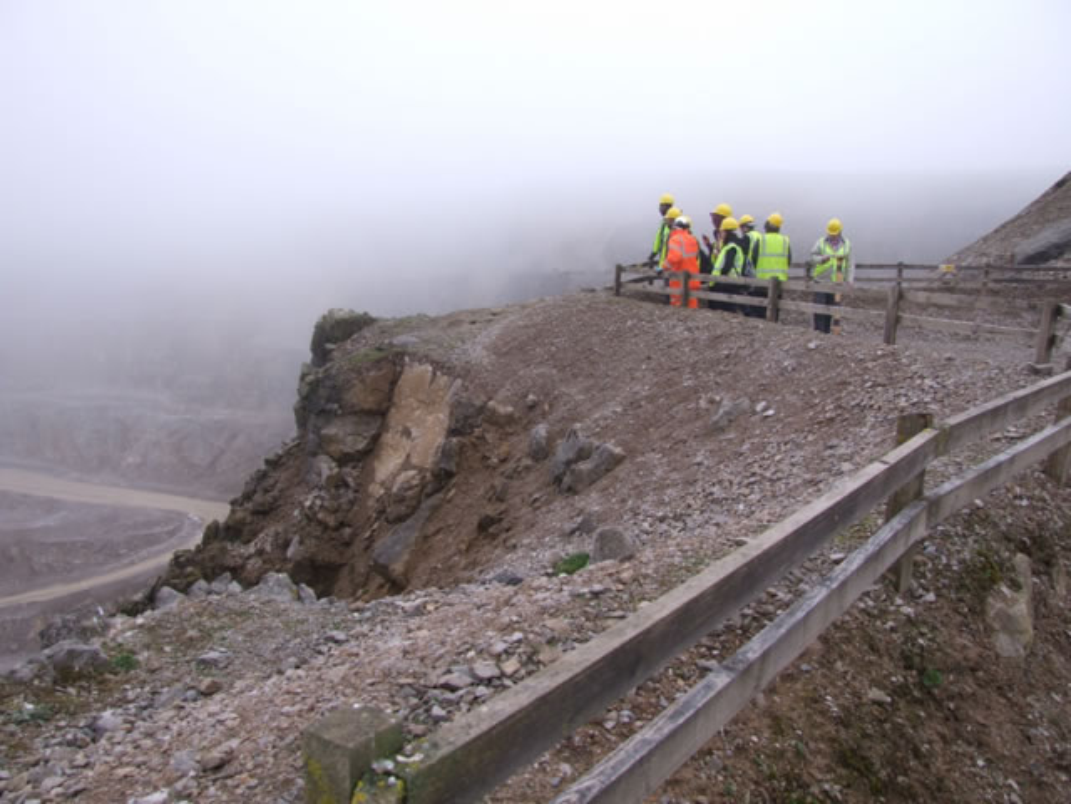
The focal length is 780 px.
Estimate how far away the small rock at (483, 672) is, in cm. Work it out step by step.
Opposite edges: (470, 670), (500, 670)
Real span: about 17.9 cm
Apparent span = 500 - 470 = 30 px
Depth = focal length * real span / apparent span = 780 * 17.9 / 30 = 465.4 cm
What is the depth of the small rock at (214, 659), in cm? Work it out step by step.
Opposite edges: (197, 658), (230, 658)
Real span: about 32.7 cm
Apparent span = 230 - 197 = 33 px
Depth = focal length * real span / apparent span = 780 * 32.7 / 33 = 772.9 cm
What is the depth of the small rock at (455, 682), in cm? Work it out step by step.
Opposite edges: (437, 683), (472, 679)
Real span: about 20.9 cm
Apparent span = sqrt((472 - 437)^2 + (683 - 679)^2) = 35 px
Depth = focal length * real span / apparent span = 780 * 20.9 / 35 = 465.8 cm
